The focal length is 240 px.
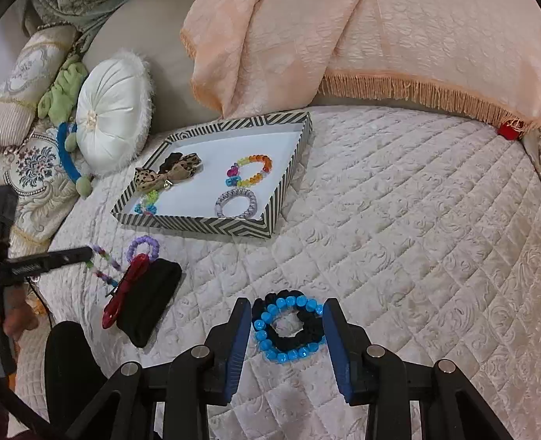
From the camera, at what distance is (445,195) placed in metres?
0.234

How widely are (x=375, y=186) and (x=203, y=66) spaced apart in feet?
1.414

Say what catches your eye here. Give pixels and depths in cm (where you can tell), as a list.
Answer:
- red clip (123, 291): 24.6 cm
- striped tray (281, 200): 28.6 cm
- grey woven bracelet (236, 204)
- blue bead bracelet (284, 330)
- leopard-print bow (171, 172): 41.1 cm
- black pouch (151, 299): 23.4 cm

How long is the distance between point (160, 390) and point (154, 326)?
20.6 centimetres

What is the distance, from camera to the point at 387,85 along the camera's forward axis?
1.139 feet

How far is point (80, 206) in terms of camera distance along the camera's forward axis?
598 mm

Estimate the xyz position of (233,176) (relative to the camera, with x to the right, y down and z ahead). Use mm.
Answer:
(-57, -68, 366)

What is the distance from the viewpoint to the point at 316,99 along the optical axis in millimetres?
440

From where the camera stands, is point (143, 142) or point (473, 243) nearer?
point (473, 243)

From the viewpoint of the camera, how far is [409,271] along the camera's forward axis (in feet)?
0.646

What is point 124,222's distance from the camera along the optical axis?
39.0 cm

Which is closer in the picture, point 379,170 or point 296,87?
point 379,170

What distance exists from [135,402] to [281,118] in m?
0.416

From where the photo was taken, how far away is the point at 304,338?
170 millimetres

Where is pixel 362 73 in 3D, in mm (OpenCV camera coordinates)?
(156, -262, 346)

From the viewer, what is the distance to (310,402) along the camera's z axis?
0.150m

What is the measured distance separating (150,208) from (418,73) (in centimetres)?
52.2

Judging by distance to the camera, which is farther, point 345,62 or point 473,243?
point 345,62
